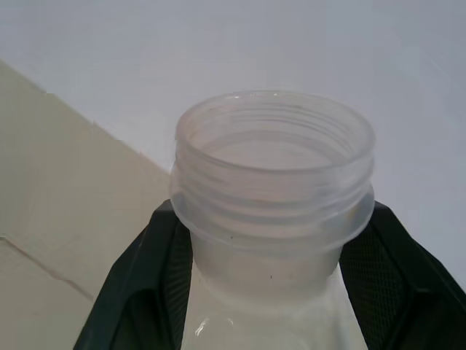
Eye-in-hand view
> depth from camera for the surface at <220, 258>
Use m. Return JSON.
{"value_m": 0.072}
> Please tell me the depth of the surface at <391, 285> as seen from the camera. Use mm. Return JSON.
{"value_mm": 62}
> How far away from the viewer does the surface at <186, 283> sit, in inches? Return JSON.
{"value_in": 2.9}
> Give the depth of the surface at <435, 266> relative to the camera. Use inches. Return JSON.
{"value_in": 2.4}
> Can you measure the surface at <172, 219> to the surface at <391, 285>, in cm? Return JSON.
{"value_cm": 5.1}
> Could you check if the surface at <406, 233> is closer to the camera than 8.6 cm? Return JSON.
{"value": true}
